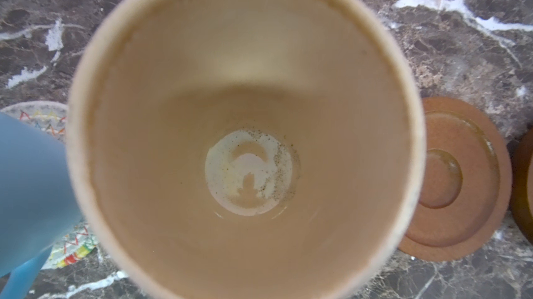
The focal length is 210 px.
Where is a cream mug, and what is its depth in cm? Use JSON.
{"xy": [246, 142], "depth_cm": 13.5}
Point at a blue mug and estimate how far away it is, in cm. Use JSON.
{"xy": [17, 203], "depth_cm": 8.3}
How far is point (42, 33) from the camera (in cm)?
14.7
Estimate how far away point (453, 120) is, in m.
0.150
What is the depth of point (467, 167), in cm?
15.2
